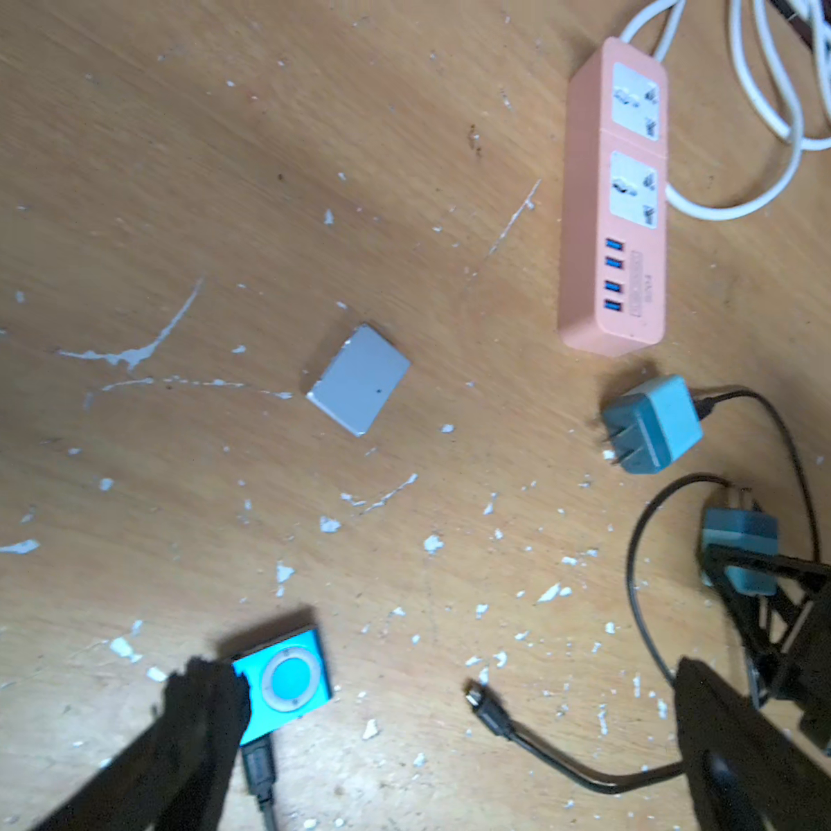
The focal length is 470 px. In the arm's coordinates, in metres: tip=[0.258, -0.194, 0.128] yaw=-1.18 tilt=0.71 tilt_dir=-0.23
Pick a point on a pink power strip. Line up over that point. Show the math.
Pink power strip: pixel (612, 215)
Where the gripper would land: (325, 567)
Gap right in the picture: about 0.137 m
Gap up in the picture: about 0.163 m
Picture right, in the arm's axes = (cos(yaw), sin(yaw)) = (cos(-1.18), sin(-1.18)) = (0.381, -0.925)
Picture up, in the arm's axes = (-sin(yaw), cos(yaw)) = (0.925, 0.381)
Move = gap right * picture right + gap up * picture up = 0.137 * (0.381, -0.925) + 0.163 * (0.925, 0.381) = (0.203, -0.065) m
Target = tip + move = (0.258, -0.194) + (0.203, -0.065) = (0.461, -0.259) m
Length of the move = sqrt(0.203^2 + (-0.065)^2) = 0.213 m
Lined up already (within 0.02 m)? 0.213 >= 0.02, so no
